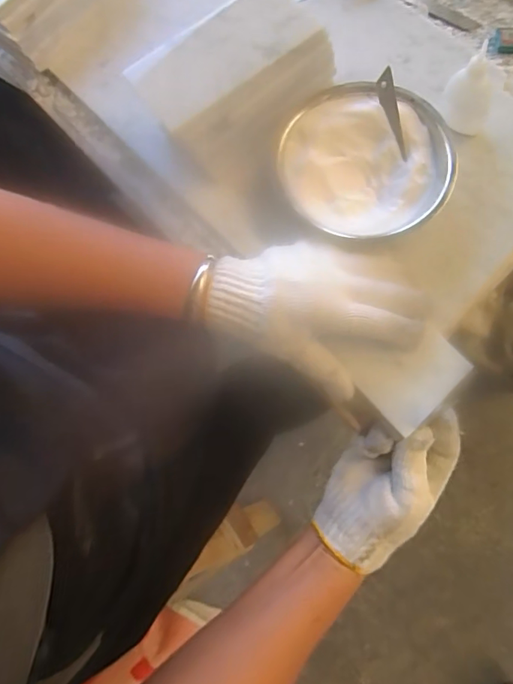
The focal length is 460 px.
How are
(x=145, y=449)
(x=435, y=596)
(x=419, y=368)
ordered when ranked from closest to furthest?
1. (x=419, y=368)
2. (x=145, y=449)
3. (x=435, y=596)

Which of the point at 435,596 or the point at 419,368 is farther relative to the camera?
the point at 435,596

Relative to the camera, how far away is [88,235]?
33.3 cm

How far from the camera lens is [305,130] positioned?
37.9 centimetres

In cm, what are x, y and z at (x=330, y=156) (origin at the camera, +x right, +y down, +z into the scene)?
(6.8, -16.5, 38.0)

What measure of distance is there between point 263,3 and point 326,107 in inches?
3.80

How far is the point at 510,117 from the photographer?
0.374 metres

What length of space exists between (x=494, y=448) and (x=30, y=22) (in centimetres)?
112.5

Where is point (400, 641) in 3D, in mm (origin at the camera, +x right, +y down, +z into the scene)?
(355, 677, 1124)

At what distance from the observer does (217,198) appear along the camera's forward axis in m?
0.427

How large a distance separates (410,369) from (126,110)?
1.193 ft

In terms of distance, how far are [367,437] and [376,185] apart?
0.214m

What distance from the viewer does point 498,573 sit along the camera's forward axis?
1.068m

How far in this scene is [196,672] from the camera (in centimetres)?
36.1

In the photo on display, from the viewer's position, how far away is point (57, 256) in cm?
32.8

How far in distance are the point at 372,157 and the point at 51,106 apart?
0.343 metres

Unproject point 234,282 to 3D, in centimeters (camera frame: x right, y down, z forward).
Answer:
(-1.0, -4.9, 34.8)

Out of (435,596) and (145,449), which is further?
(435,596)

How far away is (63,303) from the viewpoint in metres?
0.340

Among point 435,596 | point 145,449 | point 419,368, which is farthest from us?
point 435,596

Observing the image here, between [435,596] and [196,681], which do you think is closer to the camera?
[196,681]

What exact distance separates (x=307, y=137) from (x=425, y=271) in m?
0.155

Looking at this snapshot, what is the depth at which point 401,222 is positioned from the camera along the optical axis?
1.152ft
